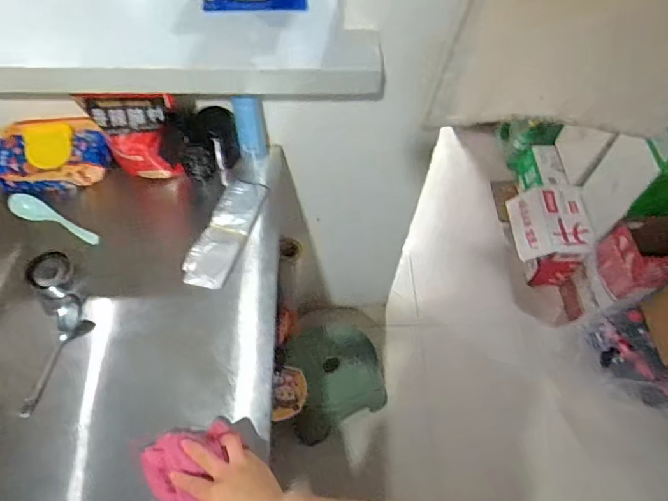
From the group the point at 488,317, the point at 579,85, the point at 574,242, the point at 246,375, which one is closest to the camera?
the point at 246,375

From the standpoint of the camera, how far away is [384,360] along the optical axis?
4.858 ft

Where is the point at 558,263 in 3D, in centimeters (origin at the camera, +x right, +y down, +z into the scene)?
(73.9, 4.4, 155.8)

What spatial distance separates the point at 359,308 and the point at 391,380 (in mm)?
240

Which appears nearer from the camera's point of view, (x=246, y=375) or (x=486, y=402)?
(x=246, y=375)

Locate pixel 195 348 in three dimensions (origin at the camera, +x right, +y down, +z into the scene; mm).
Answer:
(-211, 149, 710)

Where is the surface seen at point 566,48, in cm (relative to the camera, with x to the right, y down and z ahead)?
(37.8, -32.7, 76.7)

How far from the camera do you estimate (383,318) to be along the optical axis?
1551mm

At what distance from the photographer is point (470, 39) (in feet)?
2.364

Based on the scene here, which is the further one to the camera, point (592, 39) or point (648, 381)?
point (648, 381)

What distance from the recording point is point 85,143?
830mm

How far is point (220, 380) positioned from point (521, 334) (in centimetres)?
124.7

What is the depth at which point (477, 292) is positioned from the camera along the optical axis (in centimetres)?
173.4

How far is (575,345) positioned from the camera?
4.829 ft

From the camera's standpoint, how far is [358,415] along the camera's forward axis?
4.481 feet

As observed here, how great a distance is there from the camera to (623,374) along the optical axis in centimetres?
142.7

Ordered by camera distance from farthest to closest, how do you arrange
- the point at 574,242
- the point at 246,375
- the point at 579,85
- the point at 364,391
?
the point at 574,242 → the point at 364,391 → the point at 579,85 → the point at 246,375

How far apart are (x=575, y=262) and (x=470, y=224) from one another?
361 mm

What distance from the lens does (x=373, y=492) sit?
1331mm

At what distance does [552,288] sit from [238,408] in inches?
52.65

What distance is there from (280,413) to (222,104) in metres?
0.775

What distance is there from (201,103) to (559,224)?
1266 millimetres

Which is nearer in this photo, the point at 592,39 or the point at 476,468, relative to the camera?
the point at 592,39
